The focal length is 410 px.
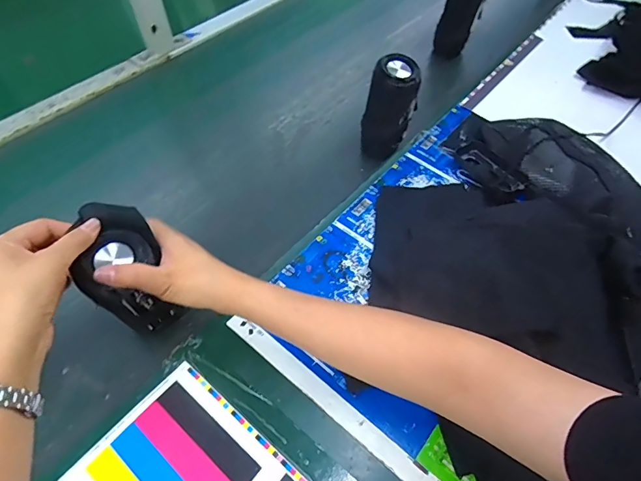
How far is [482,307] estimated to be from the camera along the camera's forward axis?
43.3 centimetres

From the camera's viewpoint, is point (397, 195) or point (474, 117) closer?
point (397, 195)

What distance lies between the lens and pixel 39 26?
895mm

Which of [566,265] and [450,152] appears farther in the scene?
[450,152]

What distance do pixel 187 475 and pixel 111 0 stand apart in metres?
1.019

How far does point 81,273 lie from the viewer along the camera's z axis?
0.355 metres

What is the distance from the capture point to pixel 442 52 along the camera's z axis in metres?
0.790

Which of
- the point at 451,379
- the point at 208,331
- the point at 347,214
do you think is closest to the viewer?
the point at 451,379

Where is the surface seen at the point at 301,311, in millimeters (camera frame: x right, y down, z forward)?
(-17, 64, 367)

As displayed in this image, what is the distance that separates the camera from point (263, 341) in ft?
1.487

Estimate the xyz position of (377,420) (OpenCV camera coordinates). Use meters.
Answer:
(0.058, 0.183, 0.415)

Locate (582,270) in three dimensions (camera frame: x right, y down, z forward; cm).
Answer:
(28.1, 3.2, 43.7)

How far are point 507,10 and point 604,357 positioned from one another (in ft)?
3.128

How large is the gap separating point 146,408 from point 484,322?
359 mm

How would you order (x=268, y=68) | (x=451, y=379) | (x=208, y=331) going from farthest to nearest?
1. (x=268, y=68)
2. (x=208, y=331)
3. (x=451, y=379)

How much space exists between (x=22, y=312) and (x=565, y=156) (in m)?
0.619

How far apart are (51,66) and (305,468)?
100.6 cm

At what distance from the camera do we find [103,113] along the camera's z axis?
727 millimetres

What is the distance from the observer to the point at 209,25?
0.800m

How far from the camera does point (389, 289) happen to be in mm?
482

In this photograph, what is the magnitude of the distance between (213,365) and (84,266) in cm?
16.7

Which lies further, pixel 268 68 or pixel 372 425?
pixel 268 68

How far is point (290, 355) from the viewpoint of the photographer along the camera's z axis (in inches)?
17.50
